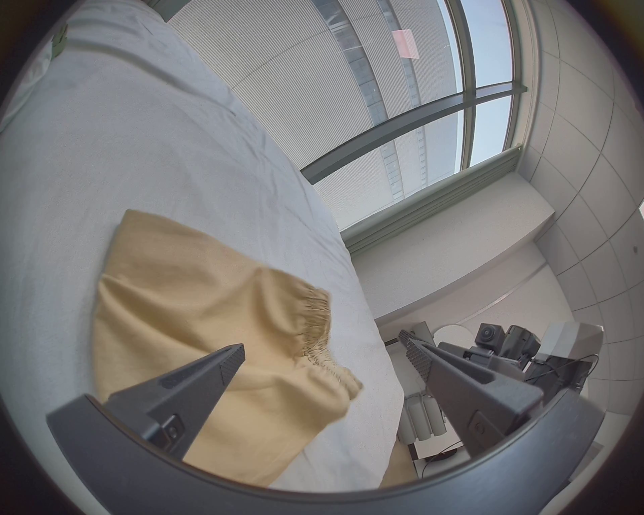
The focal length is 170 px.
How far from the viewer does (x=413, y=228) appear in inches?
72.60

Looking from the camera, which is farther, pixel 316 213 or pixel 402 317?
pixel 402 317

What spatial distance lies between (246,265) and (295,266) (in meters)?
0.193

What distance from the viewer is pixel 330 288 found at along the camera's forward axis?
0.521 metres

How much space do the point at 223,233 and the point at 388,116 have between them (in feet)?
4.755

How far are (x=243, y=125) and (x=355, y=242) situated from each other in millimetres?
1499

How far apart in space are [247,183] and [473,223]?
88.27 inches

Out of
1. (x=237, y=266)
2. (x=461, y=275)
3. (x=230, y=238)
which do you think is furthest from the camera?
(x=461, y=275)

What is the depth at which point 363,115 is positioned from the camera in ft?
3.291

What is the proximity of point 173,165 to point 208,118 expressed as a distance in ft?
0.797

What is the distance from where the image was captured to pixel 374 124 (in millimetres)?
1073

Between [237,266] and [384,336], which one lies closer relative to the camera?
[237,266]

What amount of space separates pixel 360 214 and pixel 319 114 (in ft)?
3.198

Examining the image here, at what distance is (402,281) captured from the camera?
1.741 metres

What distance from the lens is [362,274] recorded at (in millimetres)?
1933

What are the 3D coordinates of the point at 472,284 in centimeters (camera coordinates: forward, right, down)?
(187.9, 201.7, 36.2)

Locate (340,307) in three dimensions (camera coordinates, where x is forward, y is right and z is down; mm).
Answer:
(513, 56, 152)

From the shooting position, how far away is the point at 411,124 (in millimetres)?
982

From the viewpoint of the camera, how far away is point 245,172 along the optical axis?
14.43 inches

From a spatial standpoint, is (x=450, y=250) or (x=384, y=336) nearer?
(x=450, y=250)

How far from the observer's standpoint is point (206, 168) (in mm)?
243

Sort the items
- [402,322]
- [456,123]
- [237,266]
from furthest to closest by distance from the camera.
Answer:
1. [402,322]
2. [456,123]
3. [237,266]

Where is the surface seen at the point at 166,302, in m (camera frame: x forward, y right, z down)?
(0.093, -0.107, 0.031)
